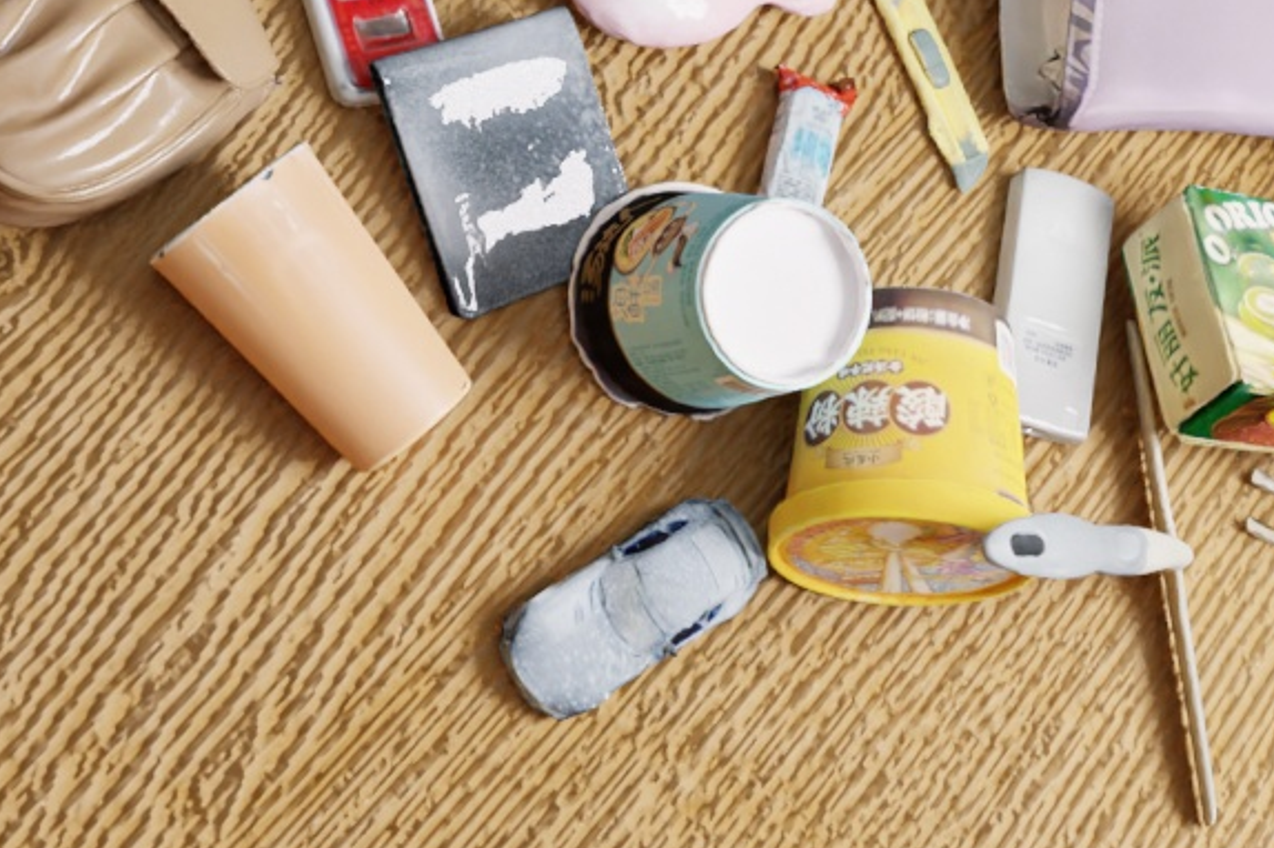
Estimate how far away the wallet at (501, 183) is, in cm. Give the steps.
Edges: (470, 33), (552, 287)
Physical size parallel to the image plane ≈ 11.9 cm
Size in the image = √((552 − 470)² + (287 − 33)²) = 267 px
Focal length ≈ 2040 px
Distance from the camera = focal length × physical size ÷ size in the image = 2040 × 11.9 ÷ 267 = 90.9 cm
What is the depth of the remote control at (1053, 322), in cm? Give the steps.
Edges: (1063, 174), (1034, 434)
Physical size parallel to the image plane ≈ 13.1 cm
Size in the image = √((1063 − 1034)² + (434 − 174)²) = 262 px
Distance from the camera = focal length × physical size ÷ size in the image = 2040 × 13.1 ÷ 262 = 102.0 cm
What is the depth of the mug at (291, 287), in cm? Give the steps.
Edges: (227, 197), (416, 443)
Physical size parallel to the image plane ≈ 12.7 cm
Size in the image = √((416 − 227)² + (443 − 197)²) = 310 px
Distance from the camera = focal length × physical size ÷ size in the image = 2040 × 12.7 ÷ 310 = 83.6 cm
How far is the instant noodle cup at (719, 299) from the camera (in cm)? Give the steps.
Edges: (567, 299), (873, 301)
Physical size parallel to the image plane ≈ 13.1 cm
Size in the image = √((873 − 567)² + (301 − 299)²) = 306 px
Distance from the camera = focal length × physical size ÷ size in the image = 2040 × 13.1 ÷ 306 = 87.3 cm
